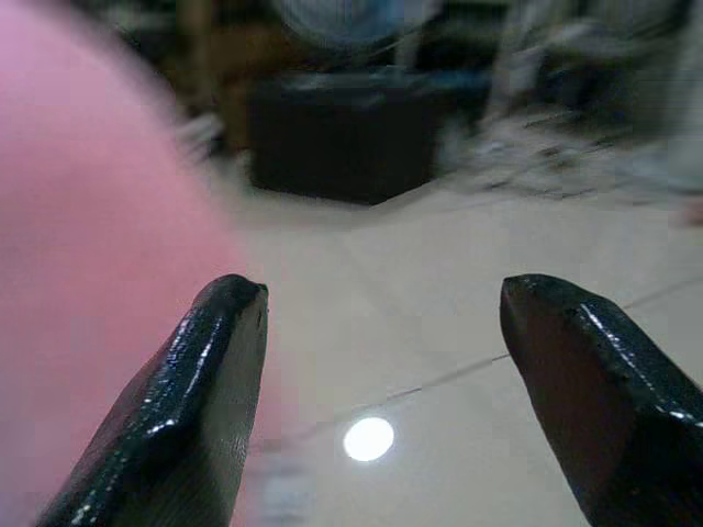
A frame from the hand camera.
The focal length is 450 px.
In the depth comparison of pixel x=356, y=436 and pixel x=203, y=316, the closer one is pixel x=203, y=316.
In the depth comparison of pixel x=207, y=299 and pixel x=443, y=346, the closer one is pixel x=207, y=299.
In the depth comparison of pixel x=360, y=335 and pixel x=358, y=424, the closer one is pixel x=358, y=424.
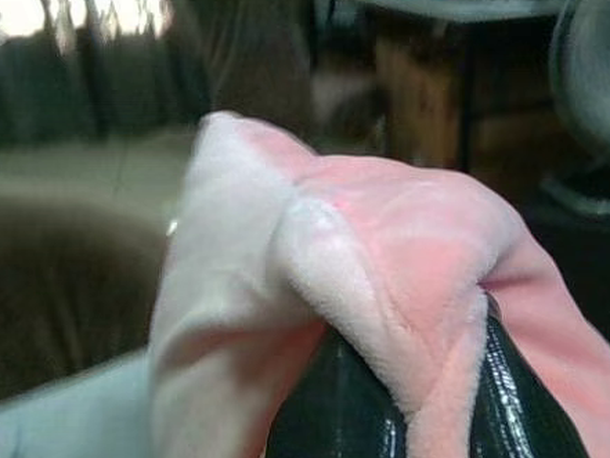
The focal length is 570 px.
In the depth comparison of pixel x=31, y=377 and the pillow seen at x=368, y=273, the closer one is the pillow seen at x=368, y=273.
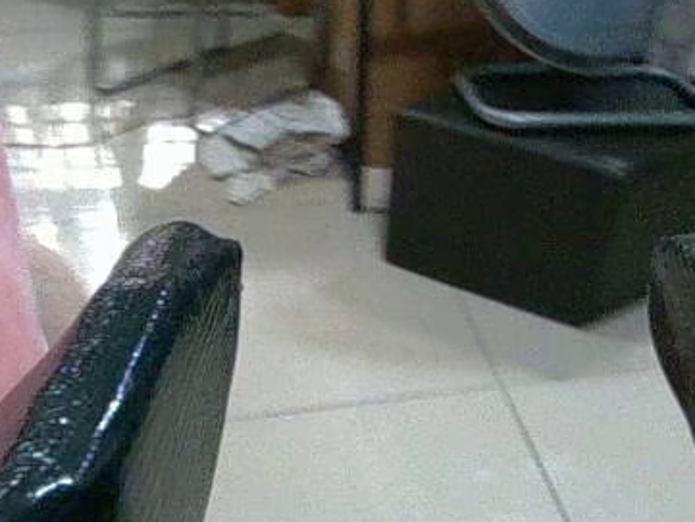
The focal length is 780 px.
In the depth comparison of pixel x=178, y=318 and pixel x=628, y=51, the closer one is pixel x=178, y=318.
